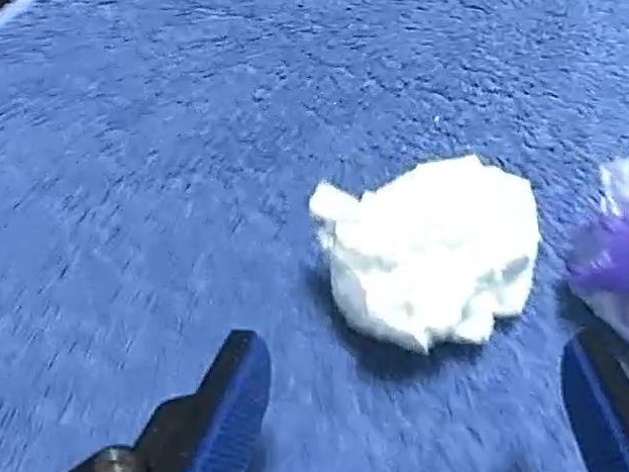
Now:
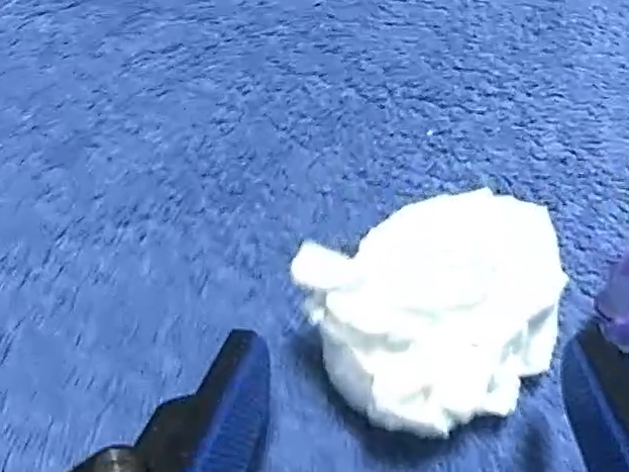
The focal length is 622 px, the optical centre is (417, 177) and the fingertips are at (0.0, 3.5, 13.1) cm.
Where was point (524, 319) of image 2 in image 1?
[498, 262]
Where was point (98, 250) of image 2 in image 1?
[150, 194]
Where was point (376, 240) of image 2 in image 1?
[381, 194]
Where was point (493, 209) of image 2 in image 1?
[480, 176]
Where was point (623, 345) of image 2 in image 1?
[587, 297]
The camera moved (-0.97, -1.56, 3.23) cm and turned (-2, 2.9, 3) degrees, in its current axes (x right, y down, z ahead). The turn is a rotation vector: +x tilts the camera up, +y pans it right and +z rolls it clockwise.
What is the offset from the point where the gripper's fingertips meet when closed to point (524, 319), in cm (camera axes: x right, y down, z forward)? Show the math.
Match in image 1: (498, 262)
Lens distortion: small
With the camera's turn undone = (498, 262) rotated by (2, -2.9, -3) degrees = (470, 236)
Disparity in y = 236 - 319 = -83 px
Pixels from centre = 236 - 177 = 59 px
Depth = (focal length * move down - pixels from centre * move ahead) / disparity = (622 * (-1.56) - 59 * 3.23) / (-83) = (-970.32 - 190.57) / (-83) = -1160.89 / (-83) = 14.0 cm
Right of the camera = (x - centre x) * depth / focal length = (524 - 417) * 14.0 / 622 = 2.4 cm
Down from the camera = (y - centre y) * depth / focal length = (319 - 177) * 14.0 / 622 = 3.2 cm
Offset = (right, down, depth) - fingertips = (2.4, 3.2, 14.0) - (0.0, 3.5, 13.1) = (2.4, -0.3, 0.9) cm
If I closed now, would that point be between the fingertips? maybe
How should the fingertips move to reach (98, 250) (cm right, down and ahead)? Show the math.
Match in image 1: (150, 194)
Lens distortion: too large to triangulate
Depth by eye ≈ 15.0 cm
Right of the camera ≈ -8.5 cm
Down from the camera ≈ 1.9 cm
Offset = (right, down, depth) - fingertips = (-8.5, 1.9, 15.0) - (0.0, 3.5, 13.1) = (-8.5, -1.6, 1.9) cm
If I closed now, would that point be between the fingertips? no
